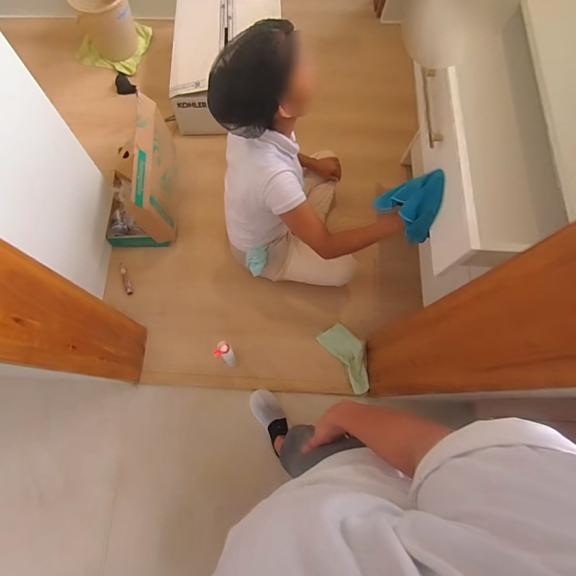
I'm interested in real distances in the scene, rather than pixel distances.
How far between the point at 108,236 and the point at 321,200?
900 mm

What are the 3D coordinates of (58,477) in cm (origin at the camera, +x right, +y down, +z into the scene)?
(-91.0, 75.1, 120.0)

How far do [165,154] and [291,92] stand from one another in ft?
2.487

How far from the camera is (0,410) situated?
49.29 inches

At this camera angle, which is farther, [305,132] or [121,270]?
[305,132]

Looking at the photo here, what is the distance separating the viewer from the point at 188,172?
1.436m

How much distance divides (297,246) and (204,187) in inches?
20.36

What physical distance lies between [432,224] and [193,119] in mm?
1228

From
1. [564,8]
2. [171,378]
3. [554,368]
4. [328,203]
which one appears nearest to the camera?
[554,368]

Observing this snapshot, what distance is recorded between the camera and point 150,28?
1771 mm

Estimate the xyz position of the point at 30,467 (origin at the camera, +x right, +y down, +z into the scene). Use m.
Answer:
(-1.042, 0.727, 1.214)

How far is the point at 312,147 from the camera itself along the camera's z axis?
5.391 feet

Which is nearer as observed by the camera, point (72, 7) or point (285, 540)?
point (285, 540)

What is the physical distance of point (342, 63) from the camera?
1.680 m

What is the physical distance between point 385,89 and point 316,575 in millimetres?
1709

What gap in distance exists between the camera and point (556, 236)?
1.639 ft

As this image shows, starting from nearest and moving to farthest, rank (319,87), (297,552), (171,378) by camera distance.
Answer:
(297,552), (171,378), (319,87)

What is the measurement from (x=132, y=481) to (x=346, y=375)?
91.1 centimetres

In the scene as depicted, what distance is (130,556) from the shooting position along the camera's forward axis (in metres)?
1.101

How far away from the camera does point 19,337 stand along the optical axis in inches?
23.59

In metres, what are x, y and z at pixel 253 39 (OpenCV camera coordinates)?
(-0.077, -0.521, 0.726)

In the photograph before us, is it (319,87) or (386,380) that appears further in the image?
(319,87)

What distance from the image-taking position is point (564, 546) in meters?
0.142
